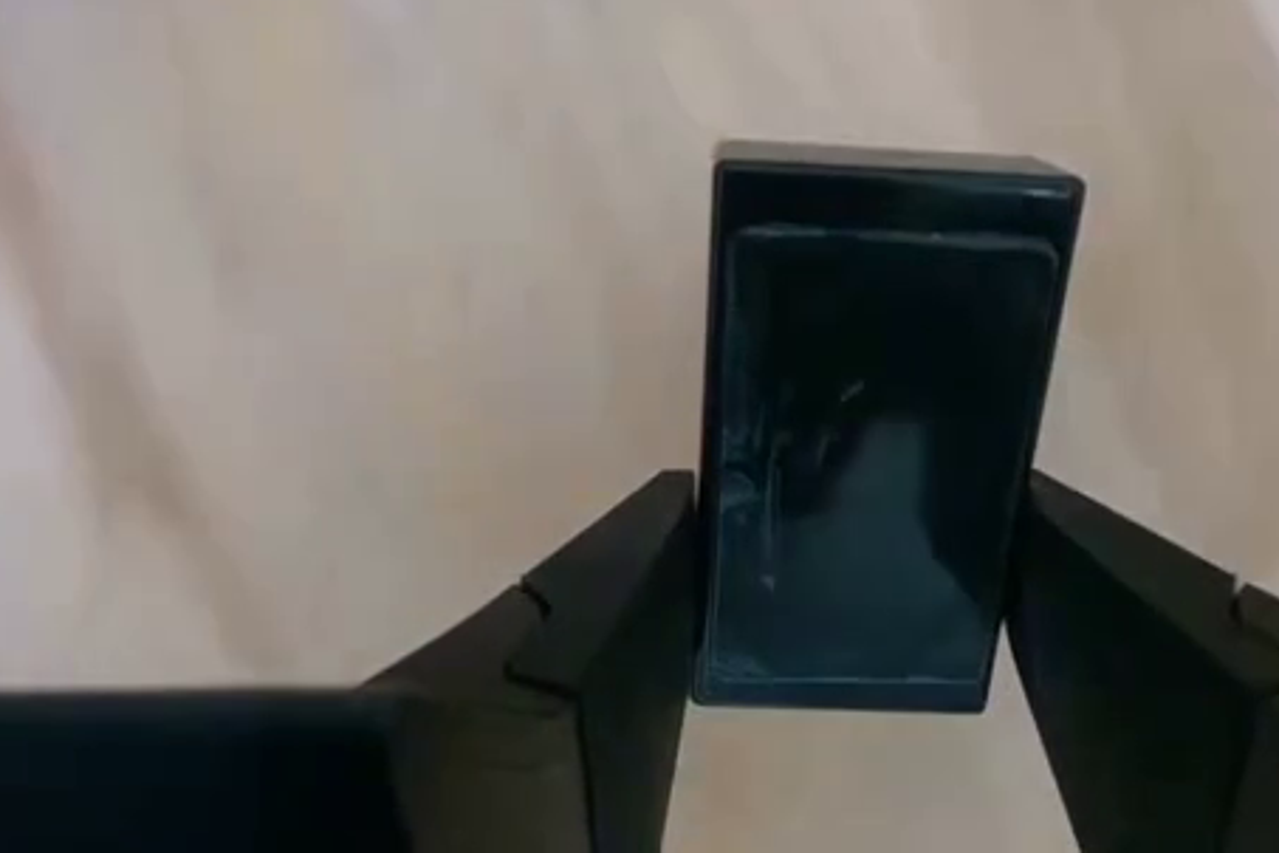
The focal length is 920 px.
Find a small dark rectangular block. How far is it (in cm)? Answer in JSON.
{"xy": [893, 255], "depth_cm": 8.9}
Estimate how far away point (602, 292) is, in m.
0.140
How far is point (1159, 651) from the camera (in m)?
0.069
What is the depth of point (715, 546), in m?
0.096
